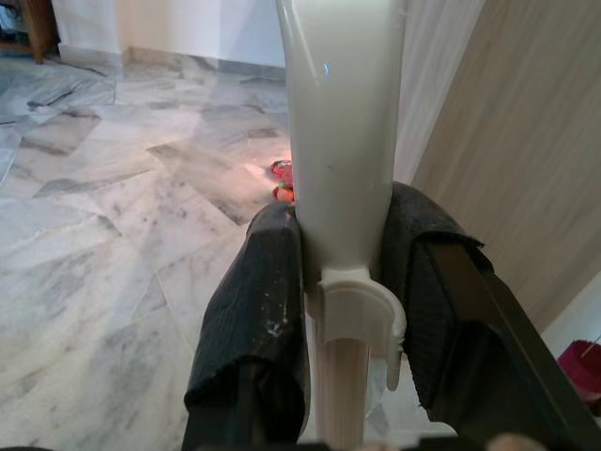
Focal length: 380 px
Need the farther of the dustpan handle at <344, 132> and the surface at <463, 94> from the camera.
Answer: the surface at <463, 94>
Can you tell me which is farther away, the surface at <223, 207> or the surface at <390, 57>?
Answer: the surface at <223, 207>
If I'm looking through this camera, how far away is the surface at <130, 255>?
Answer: 43.9 inches
